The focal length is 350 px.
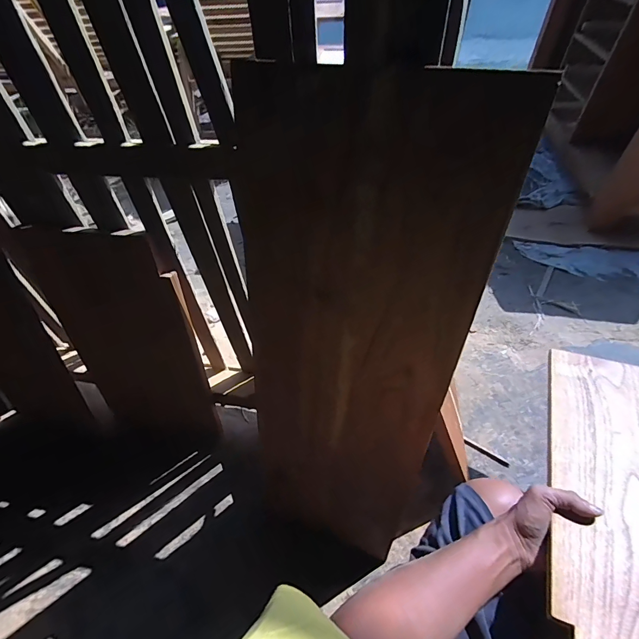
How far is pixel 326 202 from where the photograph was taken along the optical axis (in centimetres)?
33.6

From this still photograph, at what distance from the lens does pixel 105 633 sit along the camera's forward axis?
0.57 meters

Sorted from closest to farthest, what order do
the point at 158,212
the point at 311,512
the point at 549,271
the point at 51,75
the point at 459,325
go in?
the point at 459,325
the point at 51,75
the point at 158,212
the point at 311,512
the point at 549,271

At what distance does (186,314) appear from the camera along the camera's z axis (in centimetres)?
59.6

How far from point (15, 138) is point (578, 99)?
195.7 centimetres

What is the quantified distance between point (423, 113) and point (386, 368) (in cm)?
25.3

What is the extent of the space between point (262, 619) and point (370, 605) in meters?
0.16

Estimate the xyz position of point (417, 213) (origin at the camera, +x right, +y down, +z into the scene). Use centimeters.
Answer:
(8.5, -9.1, 30.7)

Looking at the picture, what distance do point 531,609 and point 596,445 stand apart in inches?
9.89

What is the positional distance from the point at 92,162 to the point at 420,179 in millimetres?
421

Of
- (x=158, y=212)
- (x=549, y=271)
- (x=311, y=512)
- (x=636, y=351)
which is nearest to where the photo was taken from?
(x=158, y=212)

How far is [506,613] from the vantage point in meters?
0.50

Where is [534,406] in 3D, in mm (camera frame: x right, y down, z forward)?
(492, 200, 812)

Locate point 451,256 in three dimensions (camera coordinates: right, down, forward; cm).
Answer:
(11.6, -5.5, 31.2)

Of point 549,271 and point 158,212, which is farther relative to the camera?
point 549,271

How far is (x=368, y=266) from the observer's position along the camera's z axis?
1.137 feet

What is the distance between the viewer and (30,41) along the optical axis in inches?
14.54

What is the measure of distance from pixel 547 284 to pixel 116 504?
138.1cm

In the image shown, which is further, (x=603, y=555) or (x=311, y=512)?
(x=311, y=512)

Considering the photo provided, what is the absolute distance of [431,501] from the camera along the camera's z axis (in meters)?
0.70

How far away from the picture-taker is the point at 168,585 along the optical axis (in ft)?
2.00

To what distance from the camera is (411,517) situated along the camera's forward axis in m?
0.69

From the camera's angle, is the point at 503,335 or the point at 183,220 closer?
the point at 183,220
